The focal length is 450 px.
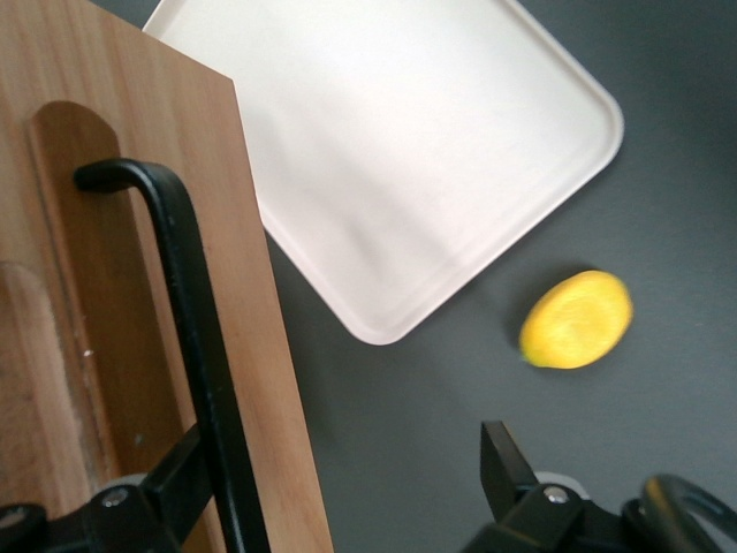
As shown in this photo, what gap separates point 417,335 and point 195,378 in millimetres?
283

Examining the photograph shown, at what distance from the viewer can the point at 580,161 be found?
32.9cm

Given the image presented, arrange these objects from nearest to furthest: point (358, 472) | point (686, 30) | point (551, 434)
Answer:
1. point (686, 30)
2. point (551, 434)
3. point (358, 472)

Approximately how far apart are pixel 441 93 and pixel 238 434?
31.0 cm

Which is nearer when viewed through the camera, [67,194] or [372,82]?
[67,194]

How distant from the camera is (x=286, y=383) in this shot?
219mm

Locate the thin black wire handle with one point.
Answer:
(195, 335)

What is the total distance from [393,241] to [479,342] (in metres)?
0.112

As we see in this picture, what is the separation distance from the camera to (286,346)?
0.226 m

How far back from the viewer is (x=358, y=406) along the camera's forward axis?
413 millimetres

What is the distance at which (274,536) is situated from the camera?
18.4cm

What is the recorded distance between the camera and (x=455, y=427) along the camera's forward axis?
38.8cm

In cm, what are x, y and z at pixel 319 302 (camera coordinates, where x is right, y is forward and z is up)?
(-5.0, 41.0, -2.3)

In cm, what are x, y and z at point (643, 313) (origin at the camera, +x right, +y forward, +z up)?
(20.3, 33.1, -2.8)

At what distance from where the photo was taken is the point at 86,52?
0.147 meters

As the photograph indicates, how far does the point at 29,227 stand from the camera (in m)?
0.120

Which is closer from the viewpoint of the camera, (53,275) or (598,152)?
(53,275)

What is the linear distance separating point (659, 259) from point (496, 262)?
0.380 ft
